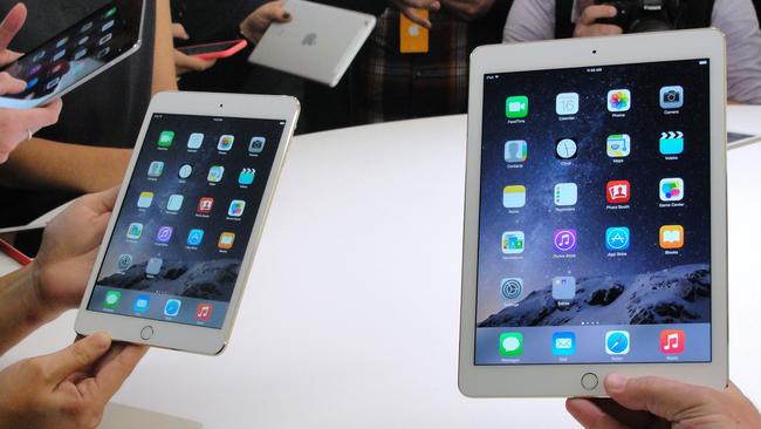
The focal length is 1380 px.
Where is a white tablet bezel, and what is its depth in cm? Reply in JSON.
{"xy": [719, 212], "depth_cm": 88.3}
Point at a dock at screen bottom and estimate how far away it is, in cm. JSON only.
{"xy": [592, 345], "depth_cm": 87.4}
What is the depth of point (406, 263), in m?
1.19
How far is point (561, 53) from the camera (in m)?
0.95
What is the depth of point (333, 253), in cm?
121.7
